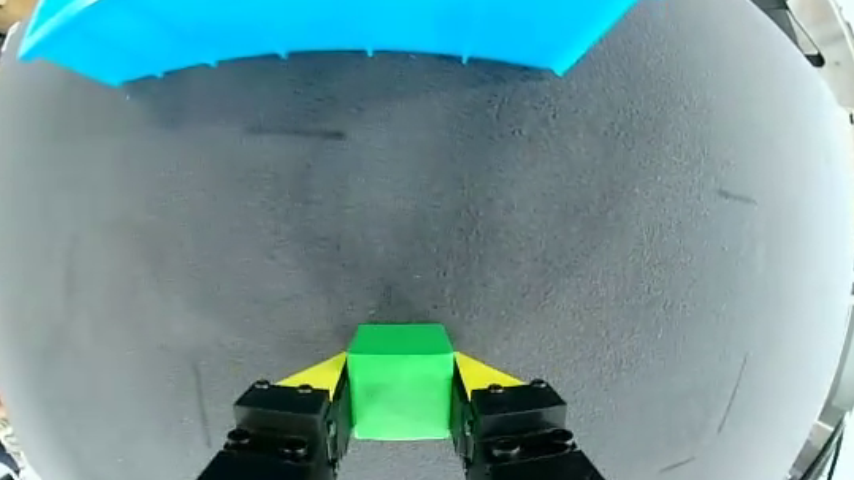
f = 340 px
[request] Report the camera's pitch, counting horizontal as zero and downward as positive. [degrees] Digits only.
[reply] 87
